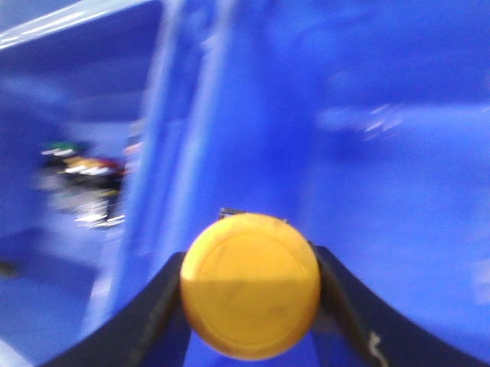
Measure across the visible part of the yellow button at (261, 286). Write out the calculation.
Real size ≈ 3.6 cm
Opposite edges: (181, 286), (319, 286)
Size in pixels = 319 − 181 = 138 px
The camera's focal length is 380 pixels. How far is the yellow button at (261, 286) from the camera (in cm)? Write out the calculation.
Distance = focal length × real size / size in pixels = 380 × 3.6 / 138 = 9.9 cm
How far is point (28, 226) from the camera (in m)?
0.616
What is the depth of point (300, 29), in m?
0.314
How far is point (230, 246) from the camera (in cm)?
10.0
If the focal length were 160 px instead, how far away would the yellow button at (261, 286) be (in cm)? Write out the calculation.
Distance = focal length × real size / size in pixels = 160 × 3.6 / 138 = 4.2 cm
